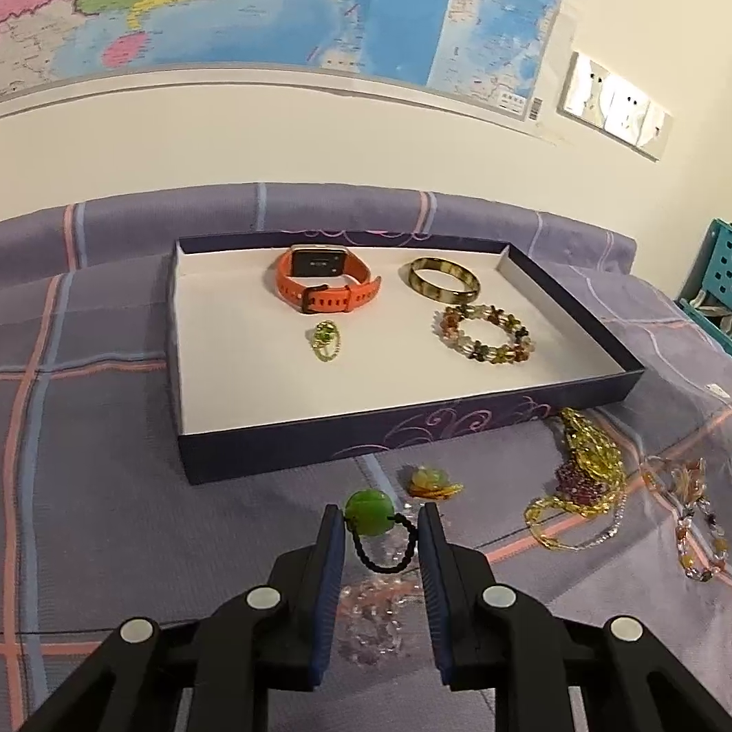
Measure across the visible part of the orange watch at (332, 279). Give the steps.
Physical size ≈ 7.2 cm
Opposite edges: (276, 279), (381, 279)
Apparent size = 381 - 276 = 105 px
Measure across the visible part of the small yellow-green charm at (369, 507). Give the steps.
Physical size ≈ 1.5 cm
Opposite edges: (369, 488), (369, 536)
Apparent size = 536 - 488 = 48 px
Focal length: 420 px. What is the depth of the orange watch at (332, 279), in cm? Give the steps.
Distance = focal length · physical size / apparent size = 420 · 7.2 / 105 = 28.8 cm
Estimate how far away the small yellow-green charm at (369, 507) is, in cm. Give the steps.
Distance = focal length · physical size / apparent size = 420 · 1.5 / 48 = 13.1 cm
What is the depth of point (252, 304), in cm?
26.5
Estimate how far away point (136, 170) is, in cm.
27.6
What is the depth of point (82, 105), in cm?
21.0
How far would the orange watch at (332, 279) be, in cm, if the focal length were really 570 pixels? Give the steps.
Distance = focal length · physical size / apparent size = 570 · 7.2 / 105 = 39.1 cm
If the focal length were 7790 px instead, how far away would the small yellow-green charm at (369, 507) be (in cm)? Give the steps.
Distance = focal length · physical size / apparent size = 7790 · 1.5 / 48 = 243.4 cm
